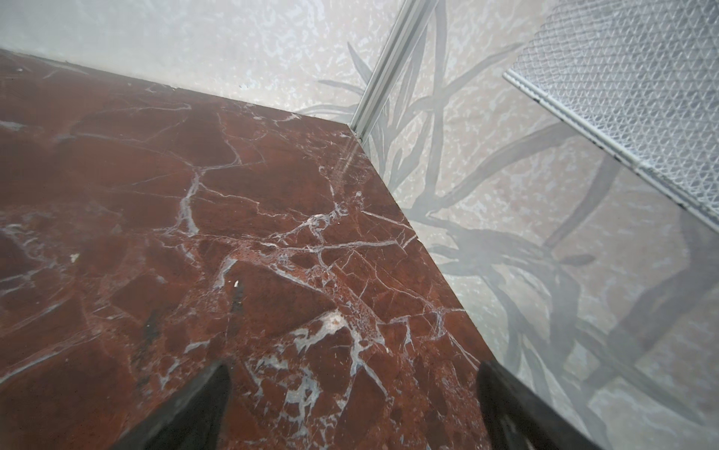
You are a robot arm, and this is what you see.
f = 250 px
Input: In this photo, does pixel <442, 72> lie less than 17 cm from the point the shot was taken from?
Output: No.
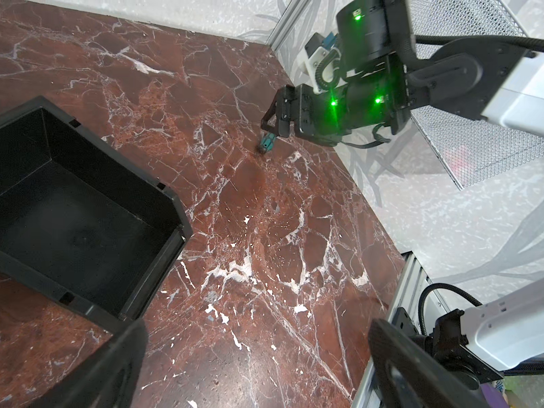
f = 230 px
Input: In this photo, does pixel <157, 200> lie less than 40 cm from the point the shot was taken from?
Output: Yes.
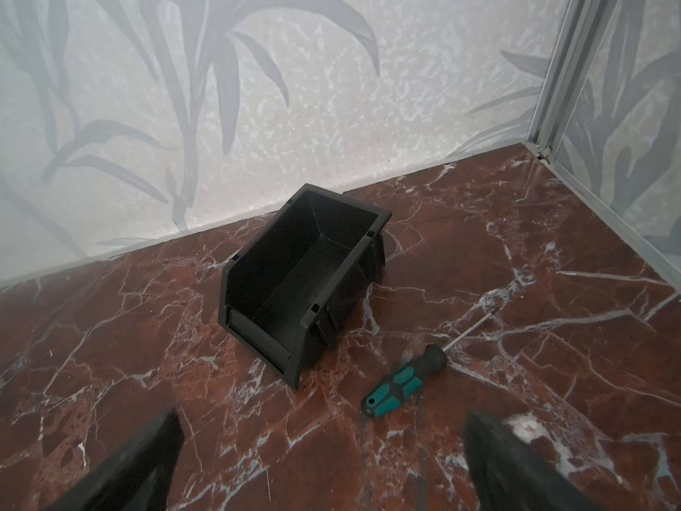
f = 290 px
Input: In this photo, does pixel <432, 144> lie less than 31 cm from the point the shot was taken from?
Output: No.
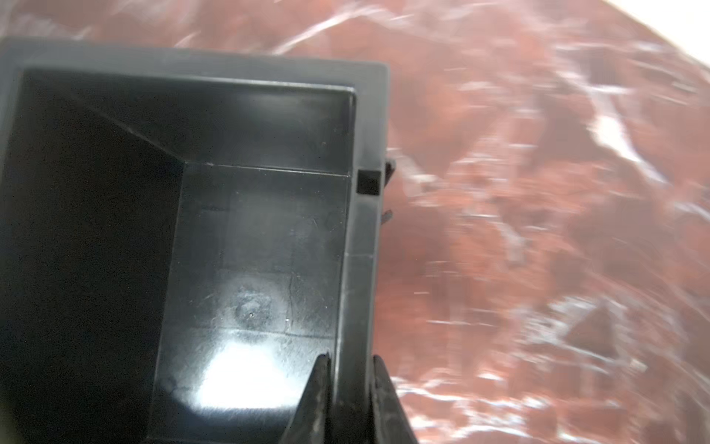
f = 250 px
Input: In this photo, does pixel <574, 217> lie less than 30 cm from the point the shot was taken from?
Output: Yes.
